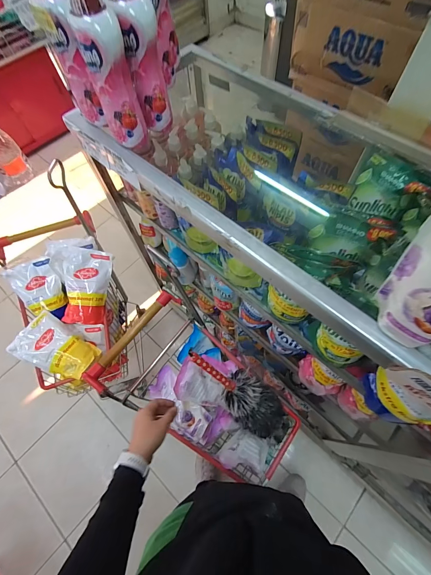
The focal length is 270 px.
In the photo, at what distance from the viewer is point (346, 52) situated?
70.0 cm

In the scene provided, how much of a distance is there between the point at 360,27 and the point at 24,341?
4.082 ft

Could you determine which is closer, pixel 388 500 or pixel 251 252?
pixel 251 252

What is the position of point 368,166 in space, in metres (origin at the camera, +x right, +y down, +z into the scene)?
(0.312, -0.247, 0.553)

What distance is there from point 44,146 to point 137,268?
1406mm

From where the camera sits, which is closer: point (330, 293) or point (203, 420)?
point (330, 293)

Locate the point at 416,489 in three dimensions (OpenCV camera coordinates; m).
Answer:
(0.562, 0.566, 0.758)

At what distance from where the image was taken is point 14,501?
132.8 centimetres

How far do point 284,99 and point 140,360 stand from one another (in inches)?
45.54

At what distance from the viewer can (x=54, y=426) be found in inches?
53.53

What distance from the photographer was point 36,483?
1.275m

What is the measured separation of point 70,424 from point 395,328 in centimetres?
155.6

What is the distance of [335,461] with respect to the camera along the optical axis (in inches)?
47.17

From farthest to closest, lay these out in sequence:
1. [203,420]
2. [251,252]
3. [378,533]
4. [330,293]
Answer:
[378,533] > [203,420] > [251,252] > [330,293]

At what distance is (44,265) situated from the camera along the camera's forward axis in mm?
919

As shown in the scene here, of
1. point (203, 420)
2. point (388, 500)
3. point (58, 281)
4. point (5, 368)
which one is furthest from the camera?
point (5, 368)

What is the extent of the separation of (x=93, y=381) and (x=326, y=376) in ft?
1.961

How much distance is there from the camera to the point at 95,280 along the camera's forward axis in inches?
35.02

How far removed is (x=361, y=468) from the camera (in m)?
1.059

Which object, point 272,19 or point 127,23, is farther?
point 272,19

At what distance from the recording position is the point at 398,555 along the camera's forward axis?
1.100 metres

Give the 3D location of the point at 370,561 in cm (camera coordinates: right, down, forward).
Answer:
(61.4, 108.4, 107.4)

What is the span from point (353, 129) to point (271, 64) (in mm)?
2194
